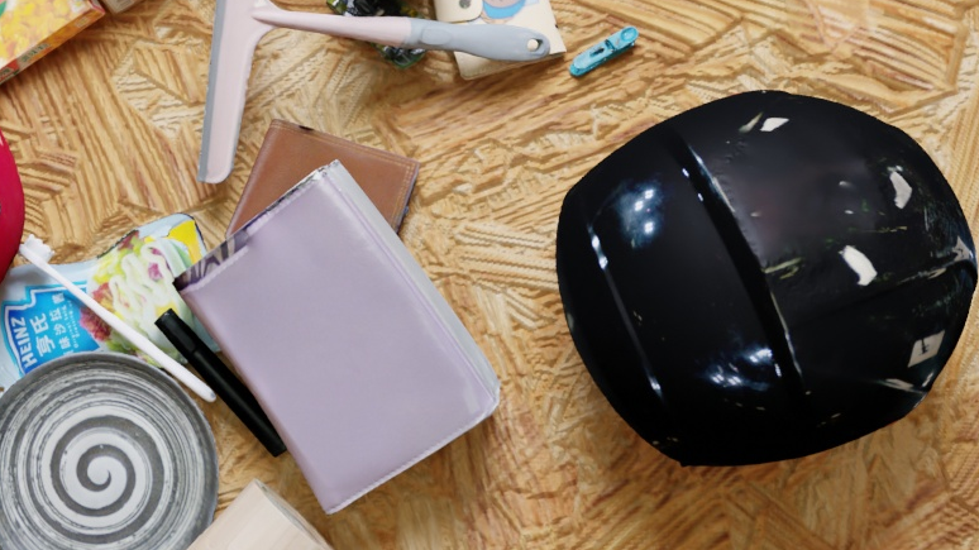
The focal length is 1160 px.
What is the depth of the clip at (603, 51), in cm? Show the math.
Edges: (569, 71), (638, 31)
Actual size across the view ≈ 6.0 cm
Size in pixels = sqrt((638 - 569)^2 + (71 - 31)^2) = 80 px
Depth = focal length * actual size / size in pixels = 1160 * 6.0 / 80 = 87.0 cm
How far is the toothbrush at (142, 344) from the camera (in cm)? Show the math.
Edges: (23, 242), (215, 396)
Actual size across the view ≈ 17.6 cm
Size in pixels = sqrt((215 - 23)^2 + (396 - 242)^2) = 246 px
Depth = focal length * actual size / size in pixels = 1160 * 17.6 / 246 = 83.0 cm
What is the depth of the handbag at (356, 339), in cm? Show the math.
Edges: (262, 211), (426, 458)
Actual size across the view ≈ 20.3 cm
Size in pixels = sqrt((426 - 262)^2 + (458 - 211)^2) = 296 px
Depth = focal length * actual size / size in pixels = 1160 * 20.3 / 296 = 79.6 cm
